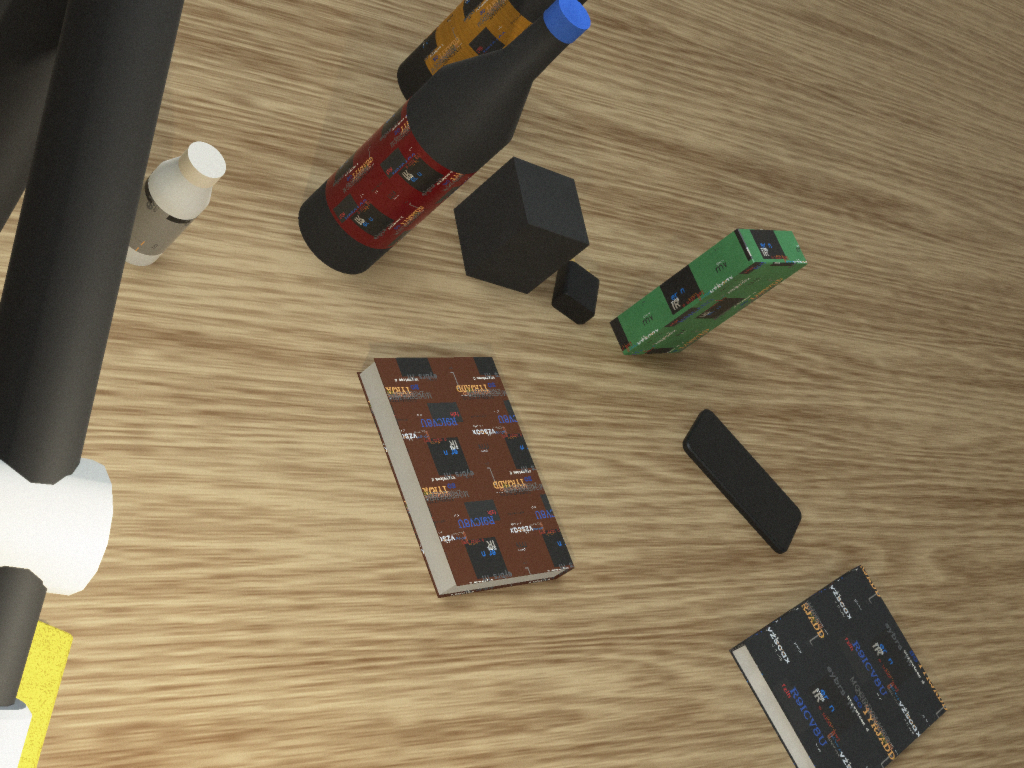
d(the box at [708, 291], the bottle at [431, 145]):
0.35 m
the spot at pixel [879, 273] distance from viewpoint:
1.92 m
the book at [464, 473] depth:
1.23 m
depth reading for the bottle at [431, 145]:
1.18 m
sensor-to-box at [708, 291] distance:
1.42 m
the spot at pixel [854, 627] distance from lens:
1.48 m
depth to the spot at pixel [755, 100]:
1.93 m
